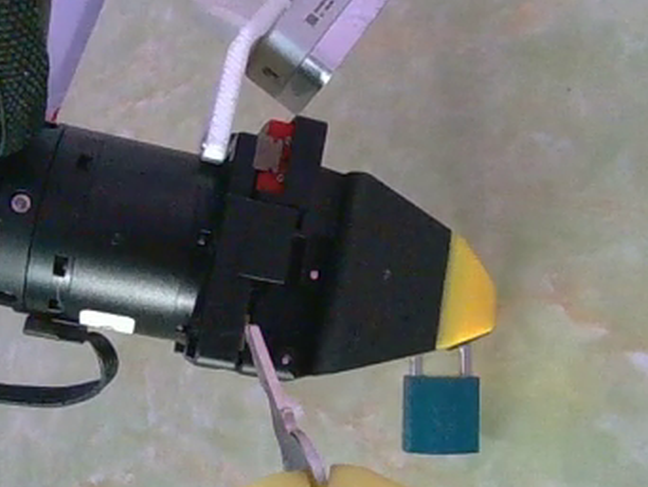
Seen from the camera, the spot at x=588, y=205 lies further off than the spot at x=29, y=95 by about 8.8 centimetres.
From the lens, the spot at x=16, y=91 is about 16.2 centimetres away.
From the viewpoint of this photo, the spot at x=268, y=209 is 18.2 centimetres away.
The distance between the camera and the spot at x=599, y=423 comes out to 22.8 centimetres.
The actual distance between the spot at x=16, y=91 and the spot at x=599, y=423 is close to 18.9 centimetres.
